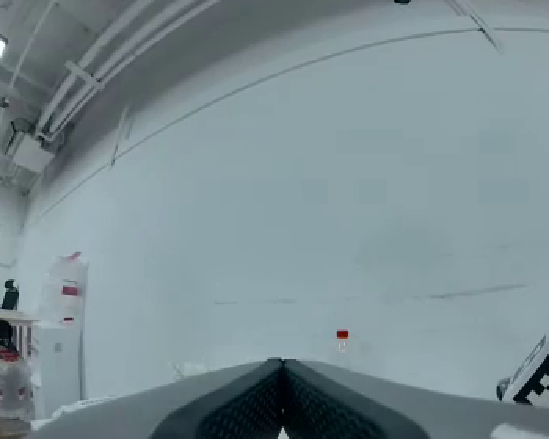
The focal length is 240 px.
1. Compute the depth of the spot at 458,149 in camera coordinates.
0.637m
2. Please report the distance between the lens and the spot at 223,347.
0.761m
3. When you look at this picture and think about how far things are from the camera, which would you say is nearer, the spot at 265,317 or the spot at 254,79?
The spot at 265,317
